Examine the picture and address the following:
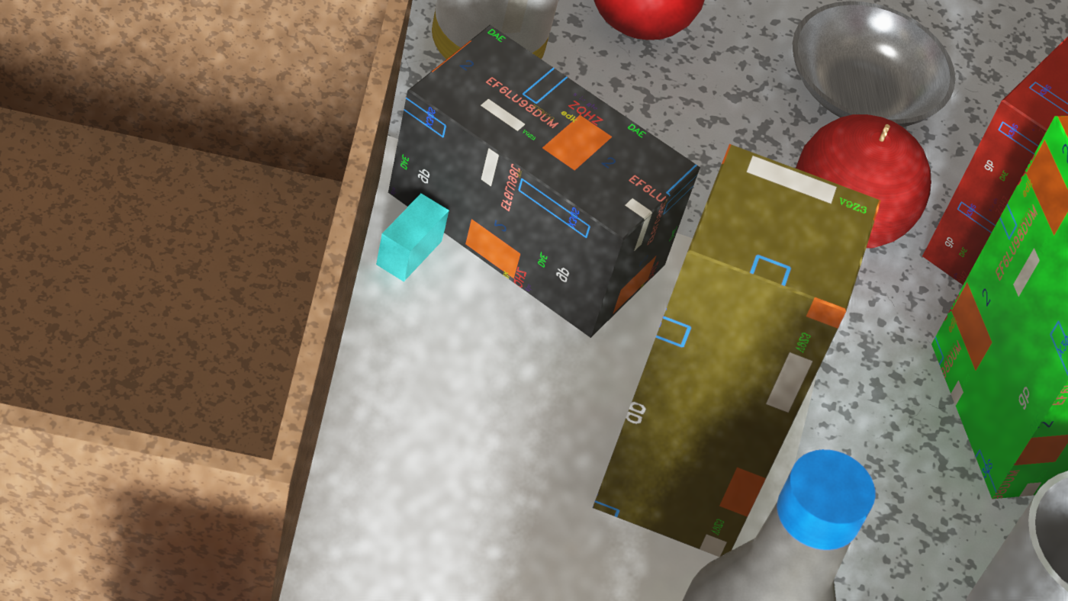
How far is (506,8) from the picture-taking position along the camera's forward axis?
1.099 m

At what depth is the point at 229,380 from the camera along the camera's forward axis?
0.982 meters

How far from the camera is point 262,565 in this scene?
2.629 feet

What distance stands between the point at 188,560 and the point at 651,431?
22.0cm

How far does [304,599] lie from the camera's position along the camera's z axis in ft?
3.026

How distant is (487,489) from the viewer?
974 mm

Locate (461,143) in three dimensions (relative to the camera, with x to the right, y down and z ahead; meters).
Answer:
(-0.034, -0.075, 1.011)

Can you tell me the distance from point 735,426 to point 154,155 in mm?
340

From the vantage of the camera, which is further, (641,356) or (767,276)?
(641,356)

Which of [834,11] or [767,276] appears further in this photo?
[834,11]

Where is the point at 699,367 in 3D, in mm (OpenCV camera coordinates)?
(69, 28, 880)

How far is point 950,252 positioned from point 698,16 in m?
0.209

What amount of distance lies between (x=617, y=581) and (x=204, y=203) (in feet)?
0.918

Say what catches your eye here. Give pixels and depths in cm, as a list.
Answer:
- box [736, 349]: 86.4 cm
- block [412, 237]: 102.7 cm

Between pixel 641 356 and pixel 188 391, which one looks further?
pixel 641 356

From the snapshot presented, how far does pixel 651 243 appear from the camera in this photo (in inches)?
40.40

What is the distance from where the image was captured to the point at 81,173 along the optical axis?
104.2 cm

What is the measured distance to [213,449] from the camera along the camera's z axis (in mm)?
759
